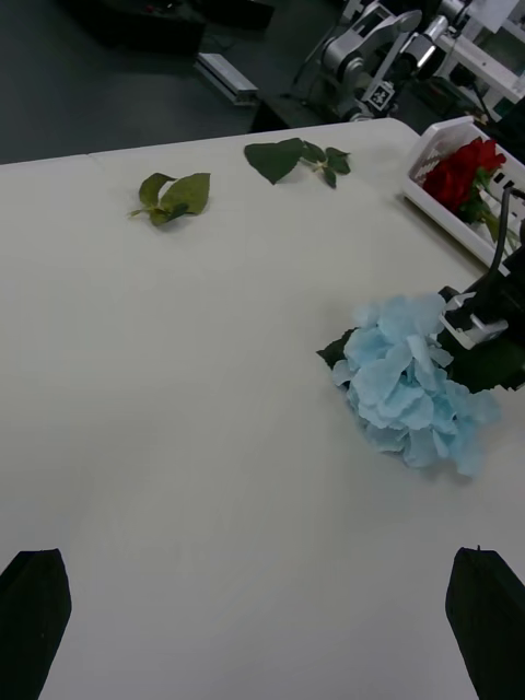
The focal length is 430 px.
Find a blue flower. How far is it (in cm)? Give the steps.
Pixel: (394, 375)
Edges: (370, 304), (448, 457)
Span in pixels = √((448 − 370)² + (457 − 304)²) = 172 px
Real span ≈ 16.5 cm
Depth = focal length × real span ÷ span in pixels = 430 × 16.5 ÷ 172 = 41.2 cm
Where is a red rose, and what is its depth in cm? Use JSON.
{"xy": [453, 181], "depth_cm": 72.7}
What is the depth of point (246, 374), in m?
0.389
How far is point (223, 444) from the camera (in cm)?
33.9
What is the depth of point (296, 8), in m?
4.550
